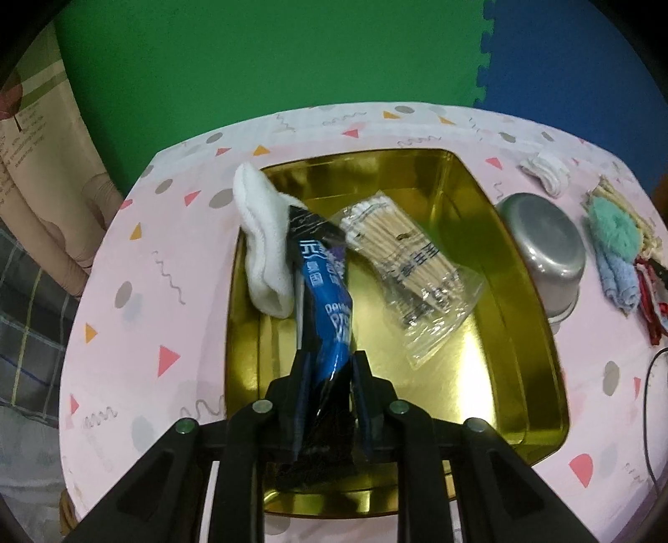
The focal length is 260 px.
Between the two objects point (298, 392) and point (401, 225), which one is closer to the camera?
point (298, 392)

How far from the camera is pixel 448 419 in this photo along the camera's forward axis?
133 millimetres

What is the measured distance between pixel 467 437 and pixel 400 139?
0.323 m

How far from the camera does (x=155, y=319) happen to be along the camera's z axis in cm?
19.1

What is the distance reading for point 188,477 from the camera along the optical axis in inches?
1.78

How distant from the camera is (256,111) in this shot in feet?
1.175

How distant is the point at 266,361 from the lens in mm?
162

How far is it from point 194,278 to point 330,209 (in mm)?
137

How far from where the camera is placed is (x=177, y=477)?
0.140 ft

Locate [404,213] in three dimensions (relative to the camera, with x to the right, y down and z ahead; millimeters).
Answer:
(59, -58, 190)

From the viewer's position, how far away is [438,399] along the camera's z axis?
0.461ft

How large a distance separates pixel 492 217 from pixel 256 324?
178 mm

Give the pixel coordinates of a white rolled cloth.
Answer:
(545, 171)

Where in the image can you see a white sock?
(263, 242)

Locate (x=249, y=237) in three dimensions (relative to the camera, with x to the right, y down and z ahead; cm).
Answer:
(-4.7, -3.0, 14.3)

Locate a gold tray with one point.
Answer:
(522,334)

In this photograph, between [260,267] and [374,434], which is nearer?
[374,434]

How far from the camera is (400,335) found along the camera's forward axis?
0.163 metres

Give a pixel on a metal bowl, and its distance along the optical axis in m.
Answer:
(543, 251), 0.136 m

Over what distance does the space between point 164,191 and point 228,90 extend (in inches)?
8.36
